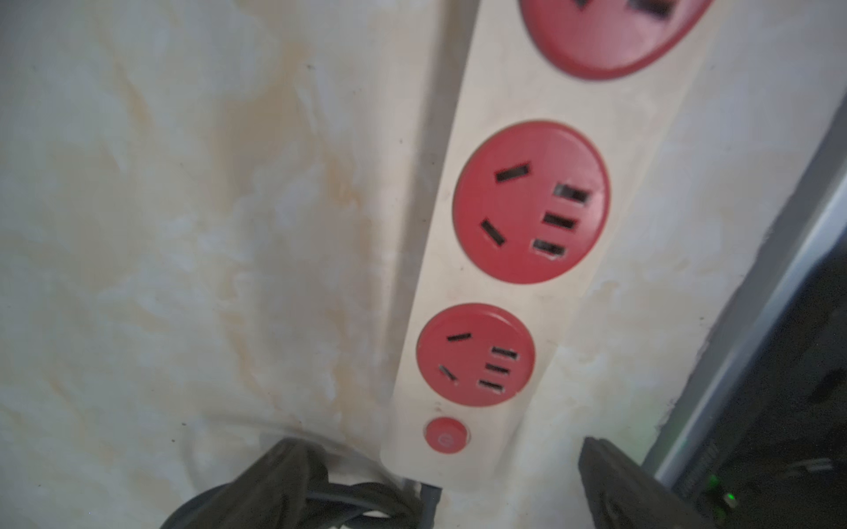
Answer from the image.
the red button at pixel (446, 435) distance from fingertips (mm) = 12
